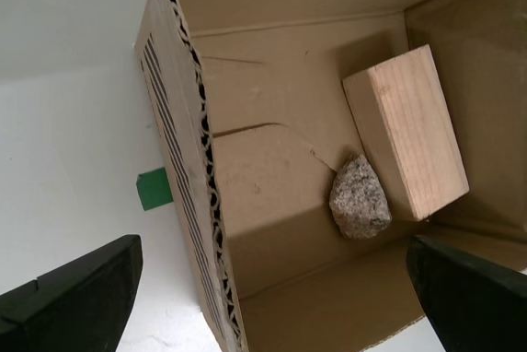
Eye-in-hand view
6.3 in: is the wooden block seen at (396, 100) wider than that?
no
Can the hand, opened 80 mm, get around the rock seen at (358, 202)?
yes
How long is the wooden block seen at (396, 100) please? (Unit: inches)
~4.8 in
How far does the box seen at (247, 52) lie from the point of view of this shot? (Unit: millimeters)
~263 mm
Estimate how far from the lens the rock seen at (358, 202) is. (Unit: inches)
~11.1 in
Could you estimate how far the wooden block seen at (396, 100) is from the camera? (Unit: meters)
~0.266 m
